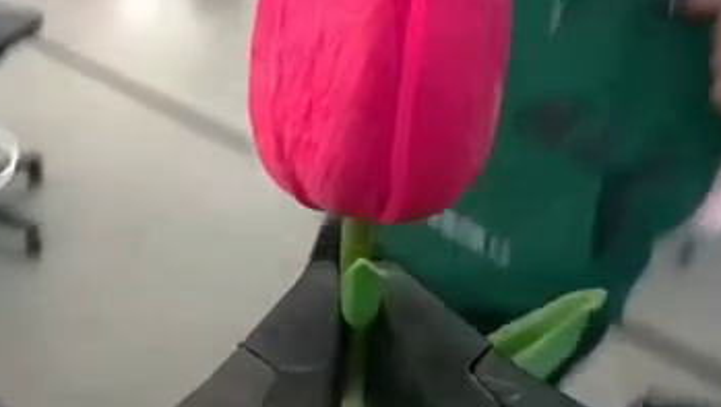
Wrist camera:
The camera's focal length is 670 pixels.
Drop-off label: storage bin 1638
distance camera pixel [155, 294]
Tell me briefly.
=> Along the camera's viewing axis, pixel [155, 294] is 1.97 m out.
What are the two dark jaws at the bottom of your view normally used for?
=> They are used for gripping and holding objects.
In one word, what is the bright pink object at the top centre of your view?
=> Tulip
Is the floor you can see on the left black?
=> No, it's light-coloured.
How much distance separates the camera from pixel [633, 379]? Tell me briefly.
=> The camera's distance to pixel [633, 379] comes out to 2.13 m.
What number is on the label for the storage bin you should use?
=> Bin 1638
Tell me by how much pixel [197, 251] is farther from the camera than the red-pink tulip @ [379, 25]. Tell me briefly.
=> Depth-wise, pixel [197, 251] exceeds the red-pink tulip @ [379, 25] by 2.12 m.
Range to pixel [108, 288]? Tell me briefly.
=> Pixel [108, 288] lies at roughly 1.95 m from the camera.
